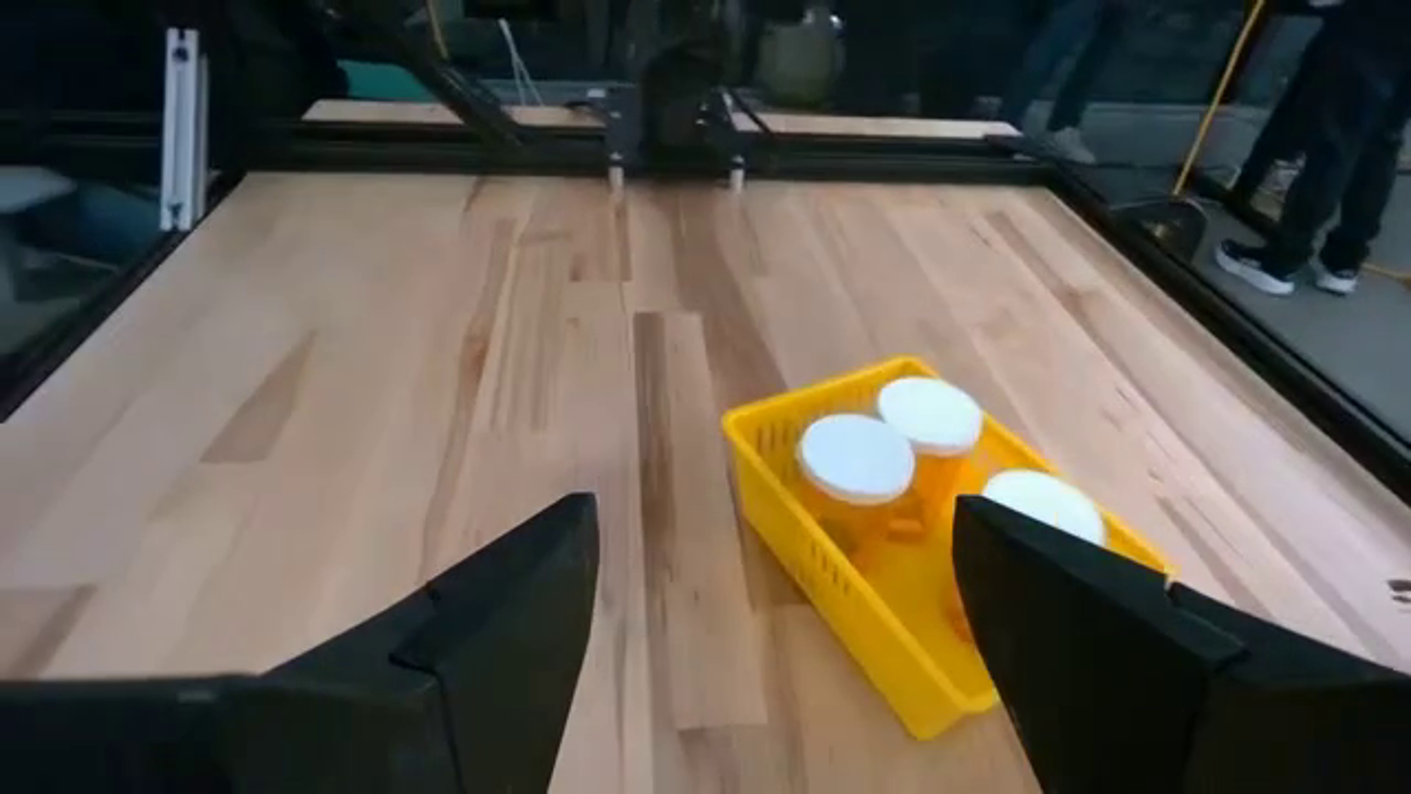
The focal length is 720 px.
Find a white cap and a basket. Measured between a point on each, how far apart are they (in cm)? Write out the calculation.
White cap: at (854, 453), depth: about 28.1 cm
Basket: at (878, 607), depth: about 24.3 cm
Gap in the image plane: about 5.0 cm
Depth gap = 28.1 - 24.3 = 3.8 cm
Straight-line distance = sqrt(gap in the image plane^2 + depth gap^2) = sqrt(5.0^2 + 3.8^2) = 6.3 cm
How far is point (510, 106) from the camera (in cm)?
73.3
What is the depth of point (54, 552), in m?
0.299
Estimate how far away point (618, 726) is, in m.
0.260
